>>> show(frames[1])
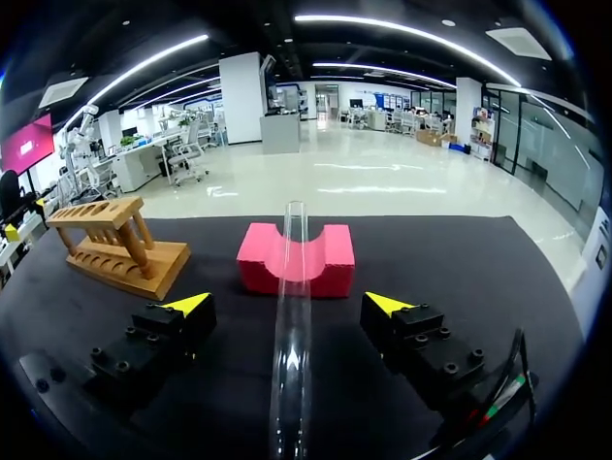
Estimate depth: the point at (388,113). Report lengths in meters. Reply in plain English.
That's 5.21 m.
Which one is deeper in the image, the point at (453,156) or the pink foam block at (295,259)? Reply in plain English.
the point at (453,156)
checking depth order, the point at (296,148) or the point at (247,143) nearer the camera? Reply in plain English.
The point at (296,148) sits closer.
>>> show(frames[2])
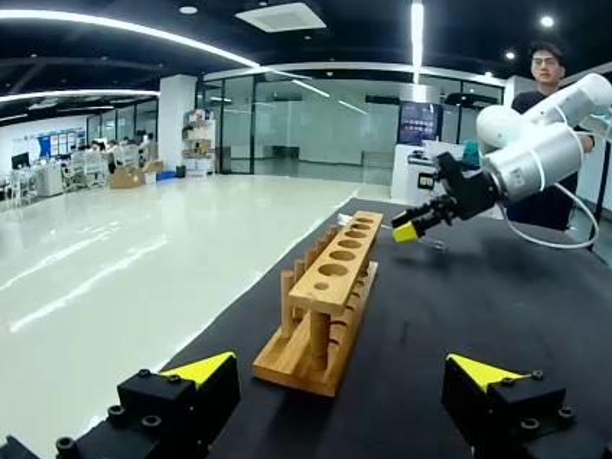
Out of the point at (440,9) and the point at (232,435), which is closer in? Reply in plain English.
The nearer one is the point at (232,435).
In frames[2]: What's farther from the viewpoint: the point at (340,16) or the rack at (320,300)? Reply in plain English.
The point at (340,16) is further away.
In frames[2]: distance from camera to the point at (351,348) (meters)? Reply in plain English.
0.27 m.
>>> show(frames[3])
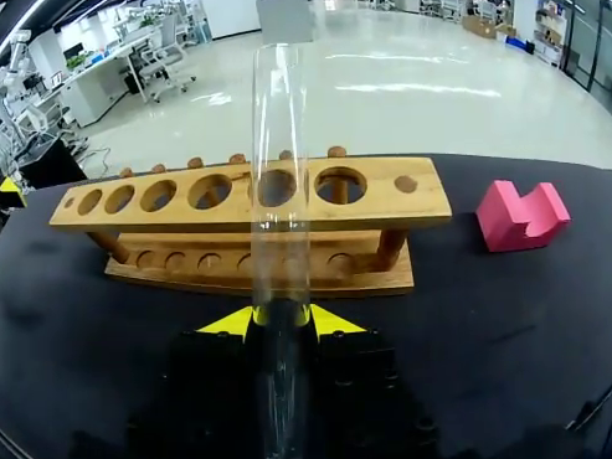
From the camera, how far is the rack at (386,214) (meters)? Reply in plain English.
I'd say 0.10 m.
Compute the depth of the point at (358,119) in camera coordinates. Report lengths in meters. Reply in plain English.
It's 1.72 m away.
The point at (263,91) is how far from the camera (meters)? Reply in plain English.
It's 0.09 m away.
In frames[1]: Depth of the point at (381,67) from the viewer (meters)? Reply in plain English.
The point at (381,67) sits about 4.31 m away.
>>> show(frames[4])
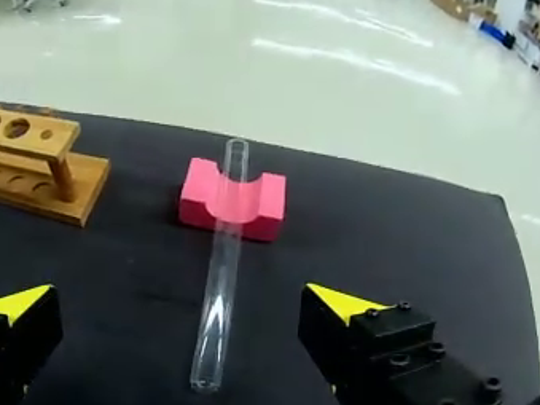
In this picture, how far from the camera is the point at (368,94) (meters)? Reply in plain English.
Close to 2.14 m.
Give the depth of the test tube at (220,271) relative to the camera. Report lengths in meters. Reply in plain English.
About 0.25 m from the camera.
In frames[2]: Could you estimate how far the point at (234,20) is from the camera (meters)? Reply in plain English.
That's 3.39 m.
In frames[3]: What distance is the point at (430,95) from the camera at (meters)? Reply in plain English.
Roughly 1.91 m from the viewpoint.
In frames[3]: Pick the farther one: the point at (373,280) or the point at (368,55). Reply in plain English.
Probably the point at (368,55).
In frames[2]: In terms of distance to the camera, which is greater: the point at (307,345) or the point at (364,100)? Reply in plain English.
I'd go with the point at (364,100).
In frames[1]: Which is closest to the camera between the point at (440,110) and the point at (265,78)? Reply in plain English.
The point at (265,78), it seems.
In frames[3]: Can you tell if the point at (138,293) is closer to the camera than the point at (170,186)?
no
